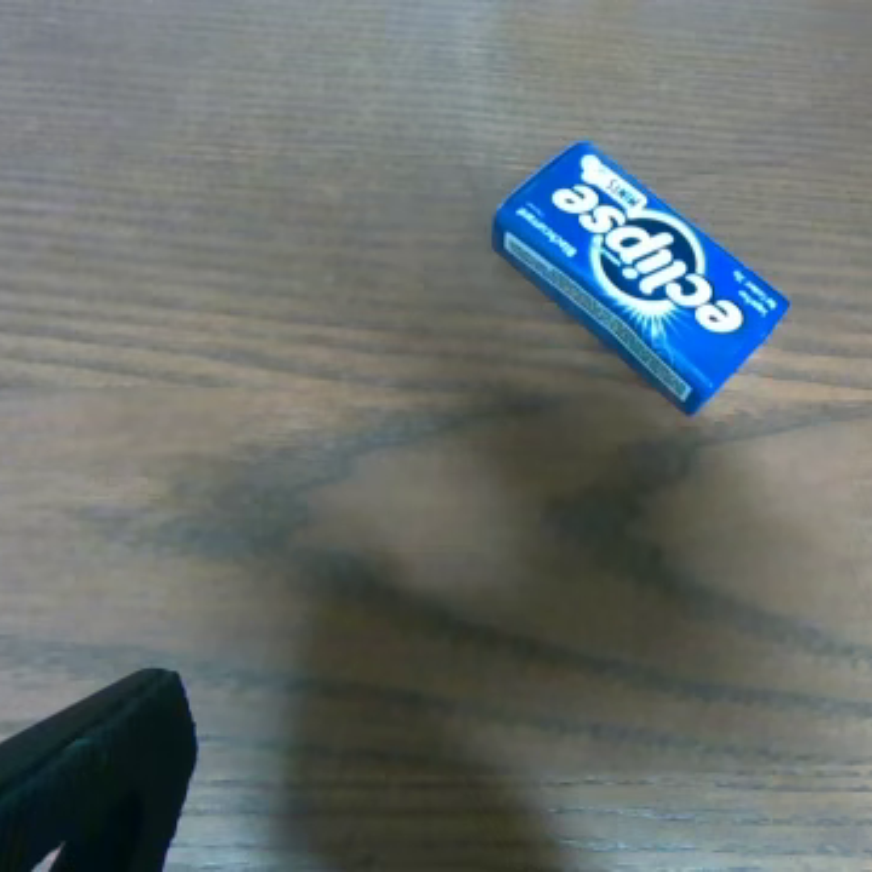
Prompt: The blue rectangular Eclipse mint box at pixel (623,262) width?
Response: Looks like 3.9 centimetres.

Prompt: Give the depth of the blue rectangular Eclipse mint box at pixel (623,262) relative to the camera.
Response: The blue rectangular Eclipse mint box at pixel (623,262) sits about 21.0 centimetres away.

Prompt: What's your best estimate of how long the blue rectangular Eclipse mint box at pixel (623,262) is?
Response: It comes to about 7.6 centimetres.

